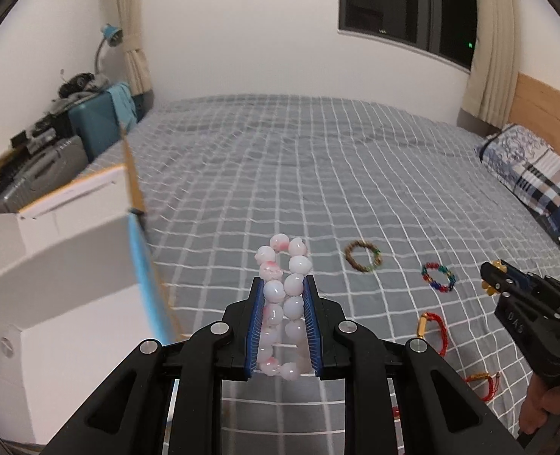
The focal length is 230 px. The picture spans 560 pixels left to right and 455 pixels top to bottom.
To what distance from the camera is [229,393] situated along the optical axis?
19.7cm

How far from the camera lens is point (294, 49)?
0.849 m

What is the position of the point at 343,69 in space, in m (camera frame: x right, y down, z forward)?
(0.299, -0.754, 0.899)

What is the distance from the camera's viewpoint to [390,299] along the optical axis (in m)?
0.289

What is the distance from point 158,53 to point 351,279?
1307 mm

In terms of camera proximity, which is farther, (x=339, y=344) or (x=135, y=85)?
(x=135, y=85)

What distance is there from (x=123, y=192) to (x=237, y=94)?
2.742 ft

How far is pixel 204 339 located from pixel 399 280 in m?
0.323

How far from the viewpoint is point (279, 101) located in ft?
3.124

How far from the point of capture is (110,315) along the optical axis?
0.820 feet

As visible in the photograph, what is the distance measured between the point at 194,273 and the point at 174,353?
26.5 centimetres

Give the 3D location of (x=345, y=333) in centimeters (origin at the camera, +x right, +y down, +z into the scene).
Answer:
(2.2, 3.6, 7.2)

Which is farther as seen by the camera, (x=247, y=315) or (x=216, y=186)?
(x=216, y=186)

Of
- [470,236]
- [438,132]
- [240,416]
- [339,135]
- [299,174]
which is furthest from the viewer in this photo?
[438,132]

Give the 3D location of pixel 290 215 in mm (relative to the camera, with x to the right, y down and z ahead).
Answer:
(20, -21, 429)

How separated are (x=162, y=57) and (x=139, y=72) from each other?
0.493 ft

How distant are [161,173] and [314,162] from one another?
1.407ft

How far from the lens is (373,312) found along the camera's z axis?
0.907 feet

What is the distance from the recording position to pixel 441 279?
315 mm

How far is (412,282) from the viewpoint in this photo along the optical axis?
1.017 feet

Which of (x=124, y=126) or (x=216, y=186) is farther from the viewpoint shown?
(x=124, y=126)

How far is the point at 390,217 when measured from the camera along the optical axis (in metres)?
0.434

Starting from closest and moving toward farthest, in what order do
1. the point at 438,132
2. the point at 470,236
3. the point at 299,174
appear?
the point at 470,236, the point at 299,174, the point at 438,132
